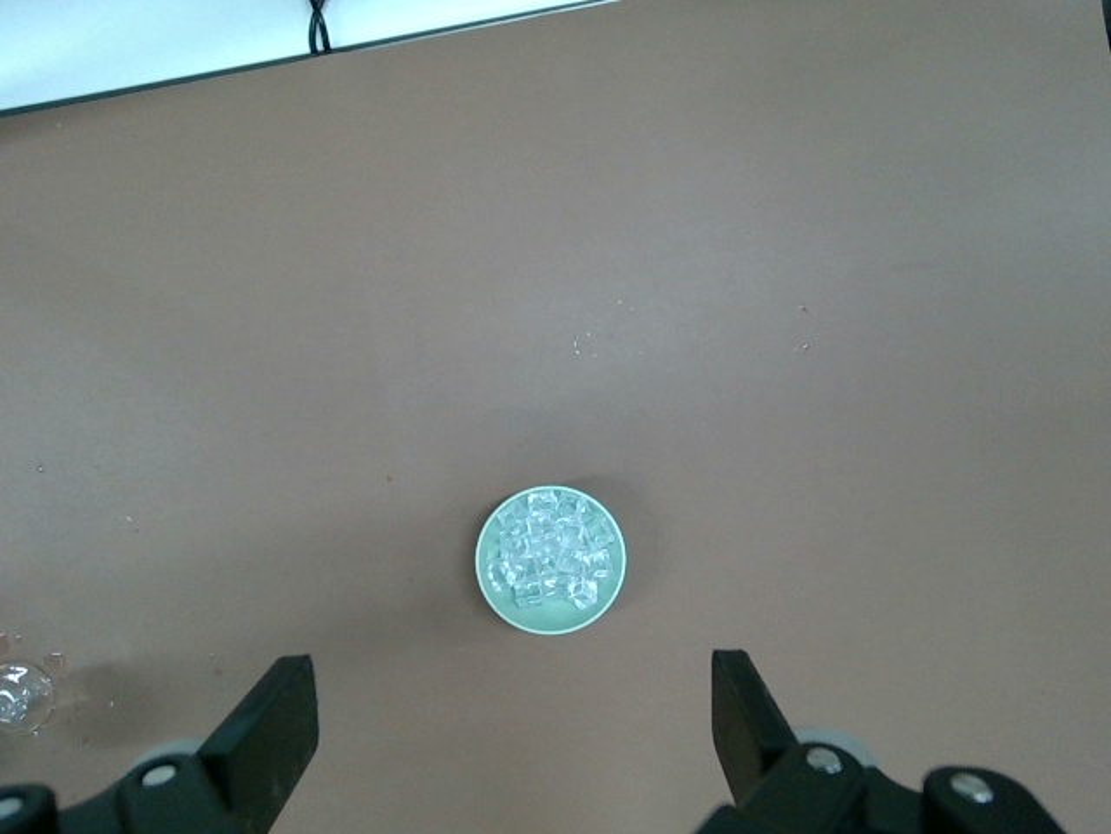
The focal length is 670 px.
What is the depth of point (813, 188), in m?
0.644
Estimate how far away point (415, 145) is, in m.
0.630
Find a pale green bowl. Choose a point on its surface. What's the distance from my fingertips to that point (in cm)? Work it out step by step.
Where the fingertips would meet: pixel (515, 664), depth ≈ 16.4 cm
Pale green bowl: pixel (495, 595), depth ≈ 60.6 cm
Ahead = object depth - fingertip depth = 60.6 - 16.4 = 44.2 cm
Right of the fingertips ≈ -4.7 cm
Down from the fingertips ≈ 9.8 cm
Total distance = √(ahead² + right² + down²) = √(44.2² + (-4.7)² + 9.8²) = 45.5 cm
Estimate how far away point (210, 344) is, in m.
0.631
